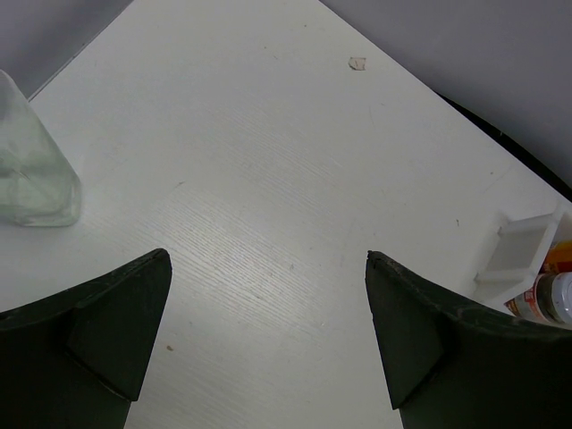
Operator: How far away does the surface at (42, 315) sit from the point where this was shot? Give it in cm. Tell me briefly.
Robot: The surface at (42, 315) has a depth from the camera of 7.8 cm.
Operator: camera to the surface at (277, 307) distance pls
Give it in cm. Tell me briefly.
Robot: The camera sees the surface at (277, 307) at a depth of 38.3 cm.
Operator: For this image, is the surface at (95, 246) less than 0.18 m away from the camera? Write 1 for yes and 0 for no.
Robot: 0
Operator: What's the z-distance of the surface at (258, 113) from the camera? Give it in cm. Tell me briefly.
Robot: In camera coordinates, the surface at (258, 113) has a depth of 42.7 cm.
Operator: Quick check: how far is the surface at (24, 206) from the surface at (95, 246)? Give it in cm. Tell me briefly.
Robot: distance from the surface at (24, 206) to the surface at (95, 246) is roughly 8.6 cm
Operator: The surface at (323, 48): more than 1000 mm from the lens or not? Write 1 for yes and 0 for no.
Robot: 0
